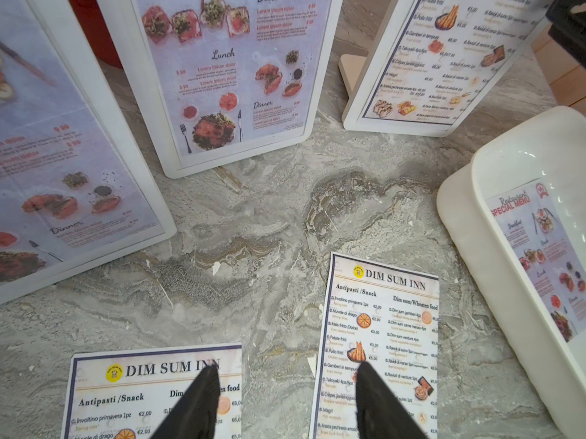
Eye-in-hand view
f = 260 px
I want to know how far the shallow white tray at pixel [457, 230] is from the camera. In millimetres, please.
Roughly 310 millimetres.

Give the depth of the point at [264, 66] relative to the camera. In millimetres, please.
About 216 millimetres from the camera.

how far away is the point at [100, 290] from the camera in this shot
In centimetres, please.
Close to 22 centimetres.

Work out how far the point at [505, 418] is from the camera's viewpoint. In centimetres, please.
About 29 centimetres.

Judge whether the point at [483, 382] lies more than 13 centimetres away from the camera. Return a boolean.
True

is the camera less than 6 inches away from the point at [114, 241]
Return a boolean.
False

